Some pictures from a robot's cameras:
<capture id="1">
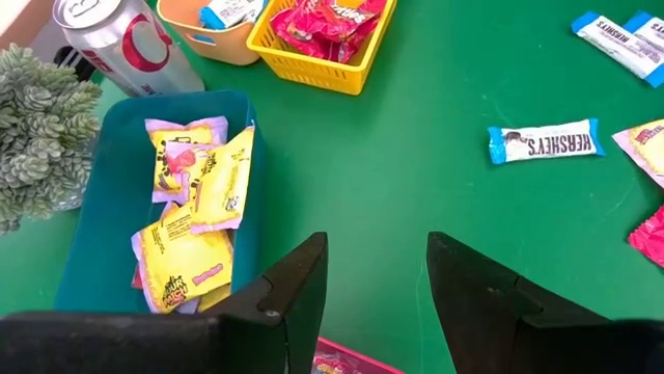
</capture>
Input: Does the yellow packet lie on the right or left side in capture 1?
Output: left
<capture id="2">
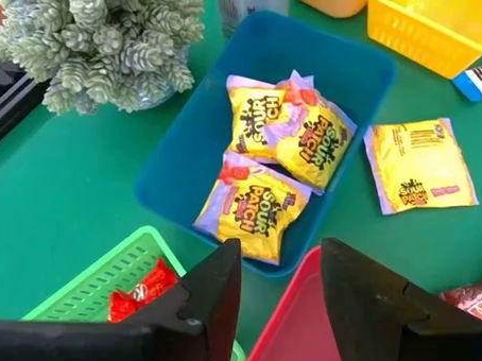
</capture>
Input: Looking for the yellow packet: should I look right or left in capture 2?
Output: right
